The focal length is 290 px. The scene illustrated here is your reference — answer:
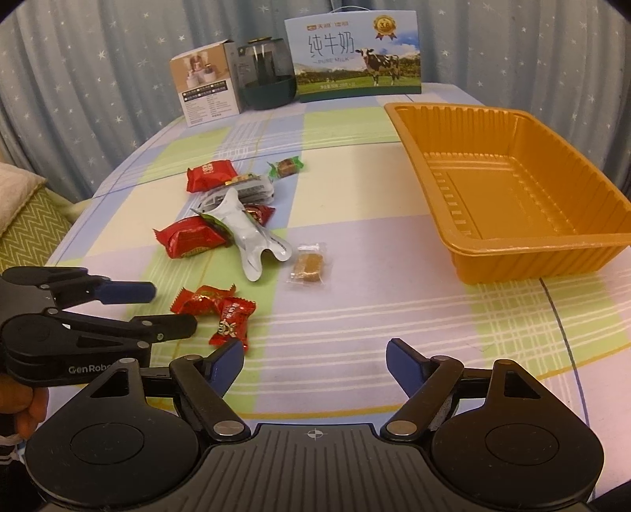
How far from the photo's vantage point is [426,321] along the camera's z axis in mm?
191

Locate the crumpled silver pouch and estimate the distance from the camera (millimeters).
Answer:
(247, 236), 245 millimeters

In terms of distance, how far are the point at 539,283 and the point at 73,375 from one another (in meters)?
0.314

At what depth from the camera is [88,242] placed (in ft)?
1.130

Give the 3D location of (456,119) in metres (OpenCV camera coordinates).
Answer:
(0.181, -0.197, 0.310)

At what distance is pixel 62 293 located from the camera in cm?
15.5

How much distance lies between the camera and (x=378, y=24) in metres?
0.434

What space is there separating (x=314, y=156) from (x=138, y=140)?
847mm

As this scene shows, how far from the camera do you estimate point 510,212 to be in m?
0.252

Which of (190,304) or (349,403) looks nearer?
(349,403)

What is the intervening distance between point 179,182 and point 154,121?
25.93 inches

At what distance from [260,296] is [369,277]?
0.086m

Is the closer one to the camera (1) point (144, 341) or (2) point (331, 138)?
(1) point (144, 341)

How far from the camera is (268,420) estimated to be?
0.530 ft

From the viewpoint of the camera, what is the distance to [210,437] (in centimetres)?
5.4

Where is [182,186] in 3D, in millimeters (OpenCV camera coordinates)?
(-193, -127, 388)

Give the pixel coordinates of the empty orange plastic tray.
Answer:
[525, 252]

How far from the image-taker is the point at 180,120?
68.3 centimetres
